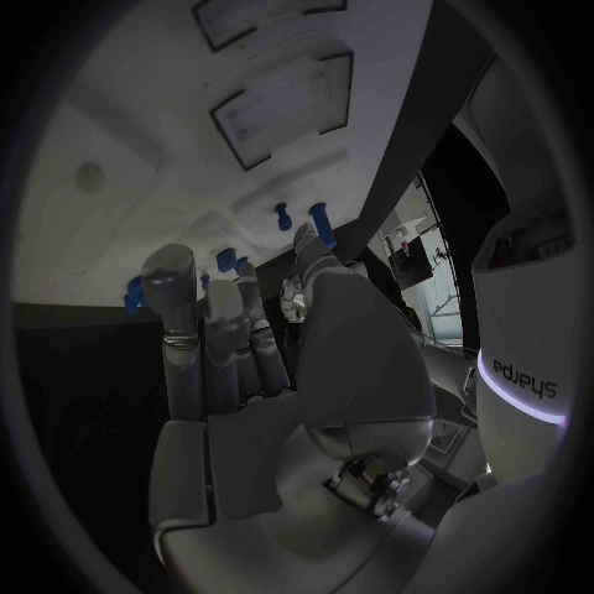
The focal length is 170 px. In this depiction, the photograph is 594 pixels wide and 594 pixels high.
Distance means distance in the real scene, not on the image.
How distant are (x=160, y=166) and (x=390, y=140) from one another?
190mm

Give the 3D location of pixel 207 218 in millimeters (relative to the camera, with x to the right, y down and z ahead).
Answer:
(-77, -56, 132)

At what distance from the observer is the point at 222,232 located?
0.16 m

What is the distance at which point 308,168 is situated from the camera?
12.5 cm

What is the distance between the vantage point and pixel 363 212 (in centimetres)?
25.4

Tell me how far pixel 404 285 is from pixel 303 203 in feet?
5.79

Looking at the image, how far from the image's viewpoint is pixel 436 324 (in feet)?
9.30

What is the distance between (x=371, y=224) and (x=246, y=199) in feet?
0.98

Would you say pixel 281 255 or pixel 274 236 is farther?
pixel 281 255

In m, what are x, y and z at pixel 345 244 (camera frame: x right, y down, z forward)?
(0.133, -0.104, 0.397)

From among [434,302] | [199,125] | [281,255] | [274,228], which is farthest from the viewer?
[434,302]

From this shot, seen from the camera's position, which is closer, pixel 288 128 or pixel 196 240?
pixel 288 128

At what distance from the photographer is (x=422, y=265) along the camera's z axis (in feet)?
4.19

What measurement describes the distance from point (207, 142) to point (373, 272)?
4.605 ft

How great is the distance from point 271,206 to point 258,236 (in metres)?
0.06

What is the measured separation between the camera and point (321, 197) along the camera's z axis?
165 millimetres

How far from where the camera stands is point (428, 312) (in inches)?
113.65

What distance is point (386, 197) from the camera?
232 mm

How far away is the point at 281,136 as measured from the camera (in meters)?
0.08

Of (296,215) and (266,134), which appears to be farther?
(296,215)

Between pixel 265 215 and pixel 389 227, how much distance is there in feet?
5.01

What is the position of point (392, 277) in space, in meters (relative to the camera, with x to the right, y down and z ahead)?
(0.918, -0.136, 1.361)

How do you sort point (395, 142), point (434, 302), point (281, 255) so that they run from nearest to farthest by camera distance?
1. point (395, 142)
2. point (281, 255)
3. point (434, 302)
